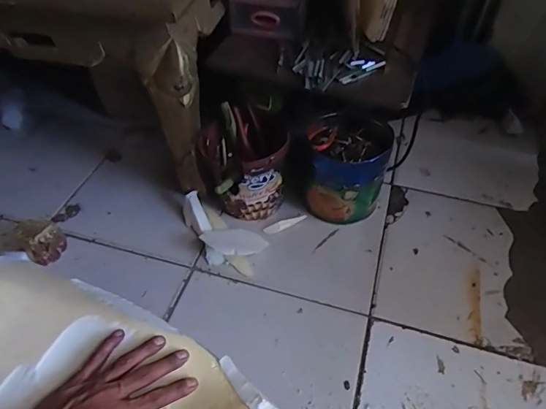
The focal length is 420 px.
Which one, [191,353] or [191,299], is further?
[191,299]

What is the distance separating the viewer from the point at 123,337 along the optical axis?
50.7cm

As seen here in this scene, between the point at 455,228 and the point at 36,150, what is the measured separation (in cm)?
84.2

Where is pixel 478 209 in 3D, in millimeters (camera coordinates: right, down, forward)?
(390, 10, 791)

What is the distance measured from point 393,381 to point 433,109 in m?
0.639

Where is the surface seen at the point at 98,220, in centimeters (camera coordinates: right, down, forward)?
(-32.1, 3.0, 76.6)

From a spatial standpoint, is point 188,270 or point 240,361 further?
point 188,270

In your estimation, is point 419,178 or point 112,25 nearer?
point 112,25

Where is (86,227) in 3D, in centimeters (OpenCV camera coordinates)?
(-33.7, 4.2, 75.5)

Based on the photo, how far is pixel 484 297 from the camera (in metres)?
0.671

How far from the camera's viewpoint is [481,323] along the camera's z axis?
0.642 meters

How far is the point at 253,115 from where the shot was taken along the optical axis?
753 millimetres

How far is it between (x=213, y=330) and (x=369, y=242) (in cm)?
31.0

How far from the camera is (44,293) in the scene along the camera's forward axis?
527 millimetres

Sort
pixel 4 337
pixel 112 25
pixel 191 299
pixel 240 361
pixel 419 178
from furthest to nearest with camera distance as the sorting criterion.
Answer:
pixel 419 178
pixel 191 299
pixel 240 361
pixel 112 25
pixel 4 337

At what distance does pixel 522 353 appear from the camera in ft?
2.001

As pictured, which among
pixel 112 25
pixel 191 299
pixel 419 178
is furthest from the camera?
pixel 419 178

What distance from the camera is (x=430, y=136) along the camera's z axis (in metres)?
0.931

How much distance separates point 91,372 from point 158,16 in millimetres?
447

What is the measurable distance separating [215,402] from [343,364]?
0.700 feet

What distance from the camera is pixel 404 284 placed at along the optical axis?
0.687m

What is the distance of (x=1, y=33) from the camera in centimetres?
57.3

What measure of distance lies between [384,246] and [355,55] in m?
0.327
